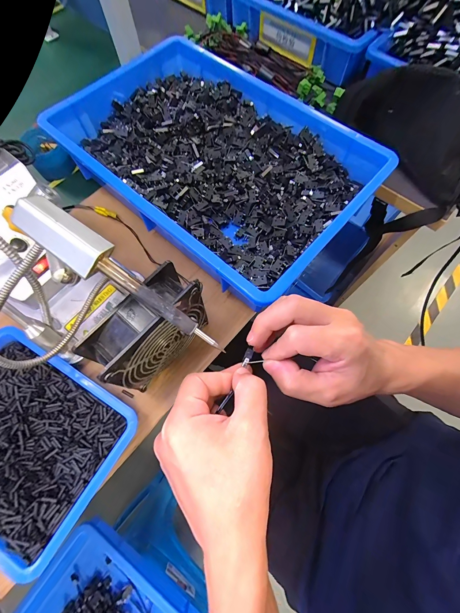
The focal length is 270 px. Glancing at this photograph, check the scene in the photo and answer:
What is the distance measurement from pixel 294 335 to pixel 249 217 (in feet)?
0.795

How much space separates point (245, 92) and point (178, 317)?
1.344ft

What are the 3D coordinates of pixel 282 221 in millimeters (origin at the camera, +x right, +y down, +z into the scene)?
(73, -118, 380)

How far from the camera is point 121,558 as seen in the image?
0.442m

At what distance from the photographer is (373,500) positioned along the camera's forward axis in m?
0.333

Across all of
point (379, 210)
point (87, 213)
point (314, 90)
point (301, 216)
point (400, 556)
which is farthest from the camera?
point (379, 210)

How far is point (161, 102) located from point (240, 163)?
0.176 m

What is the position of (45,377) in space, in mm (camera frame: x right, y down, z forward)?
(-215, 82, 320)

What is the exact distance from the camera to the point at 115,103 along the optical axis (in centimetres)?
44.7

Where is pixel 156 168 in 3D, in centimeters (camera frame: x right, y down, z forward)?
(-11.1, -20.6, 41.2)

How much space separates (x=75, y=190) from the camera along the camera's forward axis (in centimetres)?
46.8

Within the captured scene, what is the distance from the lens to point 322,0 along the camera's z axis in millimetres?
483

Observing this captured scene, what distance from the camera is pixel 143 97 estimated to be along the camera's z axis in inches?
17.79

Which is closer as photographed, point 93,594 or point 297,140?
point 297,140

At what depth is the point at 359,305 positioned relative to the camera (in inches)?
45.56

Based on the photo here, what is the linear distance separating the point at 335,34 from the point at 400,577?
72.5 cm

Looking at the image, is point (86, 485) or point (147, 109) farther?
point (147, 109)

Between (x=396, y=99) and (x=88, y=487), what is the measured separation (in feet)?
2.060

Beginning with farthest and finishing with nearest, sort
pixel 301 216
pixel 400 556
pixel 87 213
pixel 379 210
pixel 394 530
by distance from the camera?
pixel 379 210, pixel 87 213, pixel 301 216, pixel 394 530, pixel 400 556

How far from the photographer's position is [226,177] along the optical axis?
1.352 ft

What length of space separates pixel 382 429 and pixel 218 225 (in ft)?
1.243

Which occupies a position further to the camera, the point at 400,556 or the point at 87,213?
the point at 87,213

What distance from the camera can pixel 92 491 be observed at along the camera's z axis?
0.948 ft
